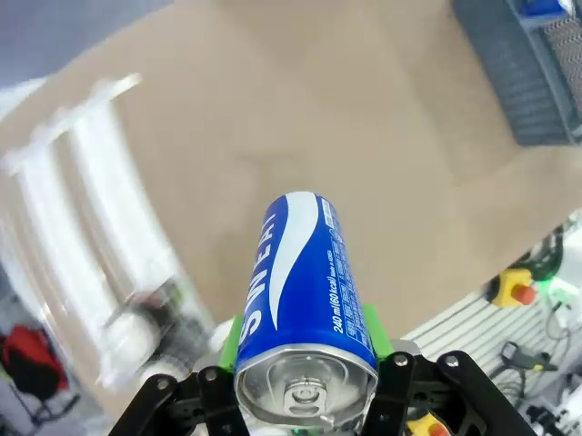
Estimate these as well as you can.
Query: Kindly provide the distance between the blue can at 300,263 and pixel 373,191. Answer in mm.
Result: I'd say 313 millimeters.
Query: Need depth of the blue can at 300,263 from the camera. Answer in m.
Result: 0.134 meters, roughly.
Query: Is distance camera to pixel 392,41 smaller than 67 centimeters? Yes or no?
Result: Yes
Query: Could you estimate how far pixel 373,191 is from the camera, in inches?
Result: Somewhere near 16.7 inches.
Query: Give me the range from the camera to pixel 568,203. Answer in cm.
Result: Approximately 45.4 centimeters.
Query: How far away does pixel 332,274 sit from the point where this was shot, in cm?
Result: Roughly 13.0 centimeters.
